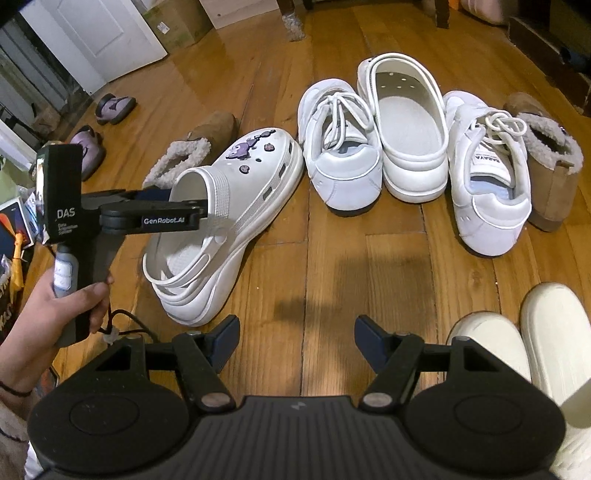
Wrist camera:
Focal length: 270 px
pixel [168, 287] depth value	25 cm
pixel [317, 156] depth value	27 cm
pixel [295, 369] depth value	24 cm
